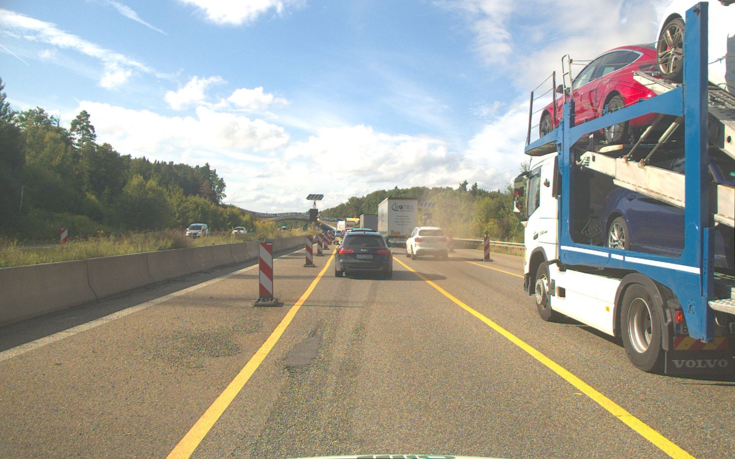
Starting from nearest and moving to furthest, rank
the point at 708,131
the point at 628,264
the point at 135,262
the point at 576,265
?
the point at 708,131, the point at 628,264, the point at 576,265, the point at 135,262

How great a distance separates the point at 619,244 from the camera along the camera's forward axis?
7.65 metres

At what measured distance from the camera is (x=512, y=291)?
15.8 meters

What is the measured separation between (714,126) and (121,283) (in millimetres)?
12348

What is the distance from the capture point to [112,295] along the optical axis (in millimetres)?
13201

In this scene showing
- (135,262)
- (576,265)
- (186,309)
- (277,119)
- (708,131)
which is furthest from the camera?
(135,262)

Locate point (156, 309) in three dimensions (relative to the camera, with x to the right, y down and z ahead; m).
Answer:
(-4.05, 1.49, 11.55)

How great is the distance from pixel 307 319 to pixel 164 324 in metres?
2.30

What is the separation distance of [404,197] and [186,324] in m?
42.5

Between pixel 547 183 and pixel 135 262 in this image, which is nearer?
pixel 547 183

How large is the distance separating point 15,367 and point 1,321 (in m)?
3.02

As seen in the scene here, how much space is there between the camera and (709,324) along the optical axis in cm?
581

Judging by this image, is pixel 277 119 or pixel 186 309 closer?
pixel 186 309

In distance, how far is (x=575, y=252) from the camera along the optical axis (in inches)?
356

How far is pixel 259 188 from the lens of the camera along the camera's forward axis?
12464 millimetres

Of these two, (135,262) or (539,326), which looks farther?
(135,262)

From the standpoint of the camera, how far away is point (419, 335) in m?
8.92

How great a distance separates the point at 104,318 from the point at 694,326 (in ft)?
28.8

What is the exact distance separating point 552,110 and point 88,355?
8397mm

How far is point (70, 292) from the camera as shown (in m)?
11.7

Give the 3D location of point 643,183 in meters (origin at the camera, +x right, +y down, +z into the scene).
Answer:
(3.14, -0.47, 7.17)

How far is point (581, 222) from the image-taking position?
892 cm

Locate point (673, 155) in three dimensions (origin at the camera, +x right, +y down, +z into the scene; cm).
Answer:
(365, -81, 750)
